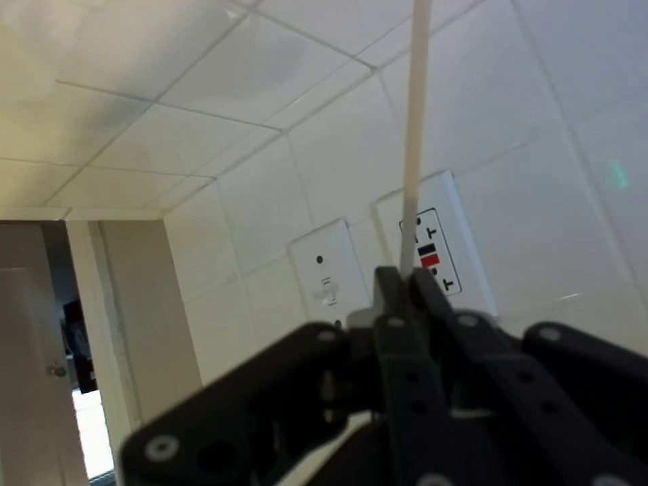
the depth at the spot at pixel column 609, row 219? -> 12.5 inches
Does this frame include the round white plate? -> no
